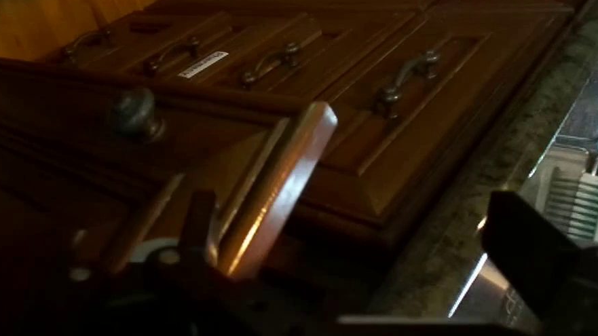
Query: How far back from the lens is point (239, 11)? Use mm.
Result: 783
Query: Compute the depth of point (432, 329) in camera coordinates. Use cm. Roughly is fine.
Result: 10
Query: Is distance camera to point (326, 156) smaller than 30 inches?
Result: Yes
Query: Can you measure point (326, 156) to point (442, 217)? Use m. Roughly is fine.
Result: 0.13
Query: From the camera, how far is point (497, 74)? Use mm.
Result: 436
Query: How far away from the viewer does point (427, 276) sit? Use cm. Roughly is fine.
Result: 26
